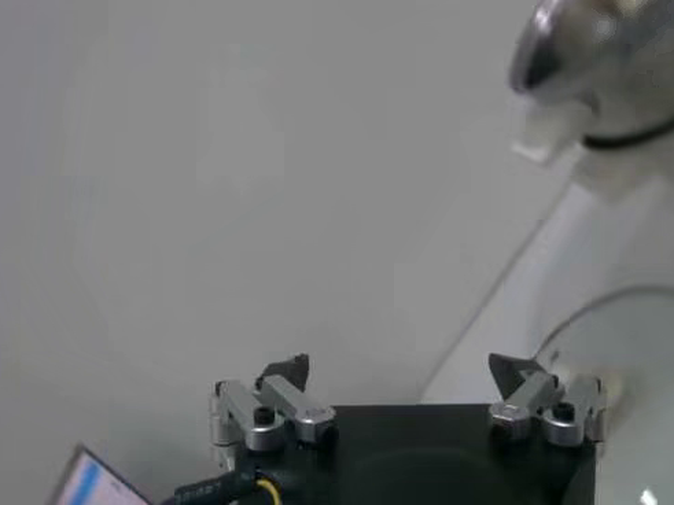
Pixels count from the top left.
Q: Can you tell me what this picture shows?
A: It is a tilted, slightly blurry view past an open robot gripper toward a plain grey surface, with a shiny metal object and a round clear item on the right and the corner of a lit screen at the lower left.
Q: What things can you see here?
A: A black and silver two-fingered gripper, a plain grey surface, a white surface, a shiny metallic object, a round see-through item with a dark rim, and part of a lit screen.
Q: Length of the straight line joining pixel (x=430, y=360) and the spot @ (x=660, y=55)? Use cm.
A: Approximately 59.6 centimetres
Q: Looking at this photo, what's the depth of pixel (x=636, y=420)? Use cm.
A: Approximately 34.0 centimetres
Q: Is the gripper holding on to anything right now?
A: No, nothing.
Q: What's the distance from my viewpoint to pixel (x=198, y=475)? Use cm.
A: Approximately 84.4 centimetres
